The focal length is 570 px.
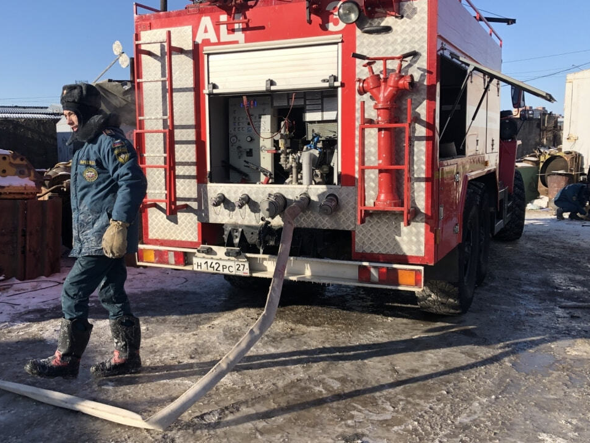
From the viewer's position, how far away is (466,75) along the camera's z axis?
17.9ft

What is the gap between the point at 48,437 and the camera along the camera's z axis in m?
3.14

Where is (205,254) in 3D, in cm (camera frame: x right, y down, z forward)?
(-85, 31, 532)

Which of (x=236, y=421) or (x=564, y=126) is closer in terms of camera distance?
(x=236, y=421)

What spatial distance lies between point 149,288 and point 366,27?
3956 millimetres

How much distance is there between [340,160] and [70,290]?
246cm

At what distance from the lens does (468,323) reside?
5.53m

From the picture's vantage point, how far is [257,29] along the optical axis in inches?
199

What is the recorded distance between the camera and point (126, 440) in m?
3.13

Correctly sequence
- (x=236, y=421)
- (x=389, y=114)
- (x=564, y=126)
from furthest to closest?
(x=564, y=126)
(x=389, y=114)
(x=236, y=421)

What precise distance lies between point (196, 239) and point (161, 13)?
7.13ft

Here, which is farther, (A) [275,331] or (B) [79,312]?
(A) [275,331]

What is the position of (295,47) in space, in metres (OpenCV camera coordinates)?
(0.00, -1.52, 4.96)

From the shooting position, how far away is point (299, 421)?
135 inches

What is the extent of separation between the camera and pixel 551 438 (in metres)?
3.32

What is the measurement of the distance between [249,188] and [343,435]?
2.56 m

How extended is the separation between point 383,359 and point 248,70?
2.77 metres

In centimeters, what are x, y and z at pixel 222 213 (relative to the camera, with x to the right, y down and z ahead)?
(-69, -8, 535)

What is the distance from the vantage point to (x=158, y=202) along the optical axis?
5498 mm

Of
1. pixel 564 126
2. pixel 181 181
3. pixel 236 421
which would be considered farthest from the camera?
pixel 564 126

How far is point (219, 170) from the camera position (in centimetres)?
575

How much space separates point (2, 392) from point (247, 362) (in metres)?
1.75

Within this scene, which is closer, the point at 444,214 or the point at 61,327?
the point at 61,327
